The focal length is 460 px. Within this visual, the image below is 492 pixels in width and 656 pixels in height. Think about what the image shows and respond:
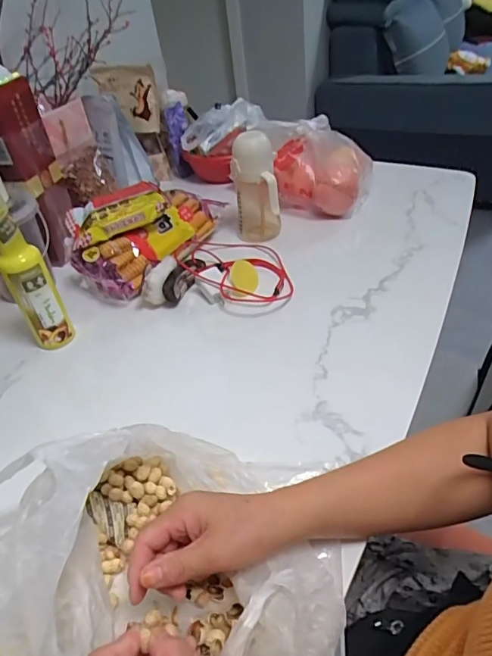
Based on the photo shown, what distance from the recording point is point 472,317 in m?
1.65

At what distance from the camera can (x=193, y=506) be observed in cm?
35.3

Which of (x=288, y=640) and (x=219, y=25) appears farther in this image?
(x=219, y=25)

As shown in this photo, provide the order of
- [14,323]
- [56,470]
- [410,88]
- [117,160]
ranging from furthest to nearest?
[410,88] > [117,160] > [14,323] > [56,470]

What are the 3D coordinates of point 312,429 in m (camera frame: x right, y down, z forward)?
(0.071, 0.108, 0.492)

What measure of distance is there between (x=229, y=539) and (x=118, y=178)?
817mm

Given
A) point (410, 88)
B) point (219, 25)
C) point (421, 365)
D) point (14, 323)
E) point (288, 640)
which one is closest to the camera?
point (288, 640)

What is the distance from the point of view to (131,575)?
1.123 feet

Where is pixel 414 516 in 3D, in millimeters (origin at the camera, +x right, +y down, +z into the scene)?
(137, 153, 376)

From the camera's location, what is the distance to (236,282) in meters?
0.69

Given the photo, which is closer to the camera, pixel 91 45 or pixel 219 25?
pixel 91 45

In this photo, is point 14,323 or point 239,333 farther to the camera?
point 14,323

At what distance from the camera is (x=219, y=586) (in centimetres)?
37.3

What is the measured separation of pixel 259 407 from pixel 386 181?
567mm

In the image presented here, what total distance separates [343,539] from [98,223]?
54.1 cm

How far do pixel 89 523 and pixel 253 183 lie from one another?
21.83 inches

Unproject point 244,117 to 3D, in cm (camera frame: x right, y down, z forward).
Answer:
(-0.4, -42.2, 92.9)

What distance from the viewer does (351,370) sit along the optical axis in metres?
0.55

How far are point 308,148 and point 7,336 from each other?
1.890 feet

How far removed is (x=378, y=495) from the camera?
376mm

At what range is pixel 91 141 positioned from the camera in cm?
90.5

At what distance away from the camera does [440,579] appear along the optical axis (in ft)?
1.57

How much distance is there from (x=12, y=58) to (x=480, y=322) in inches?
61.70
